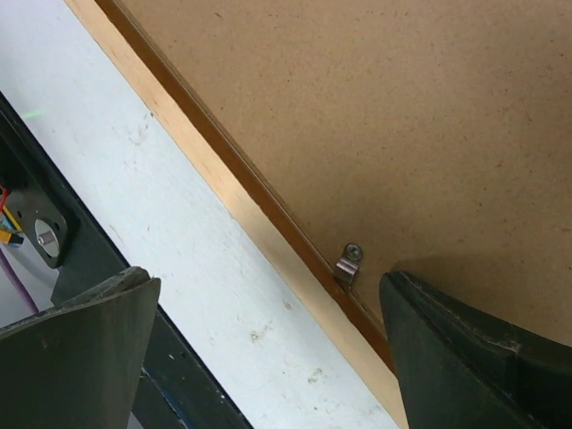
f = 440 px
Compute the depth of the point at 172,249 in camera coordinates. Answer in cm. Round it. 24cm
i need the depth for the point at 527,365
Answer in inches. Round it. 3in
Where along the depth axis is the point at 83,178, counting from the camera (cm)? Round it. 27cm
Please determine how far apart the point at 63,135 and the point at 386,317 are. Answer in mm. 227mm
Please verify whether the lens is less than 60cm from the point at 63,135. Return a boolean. true
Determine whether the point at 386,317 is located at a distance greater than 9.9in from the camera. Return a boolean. false
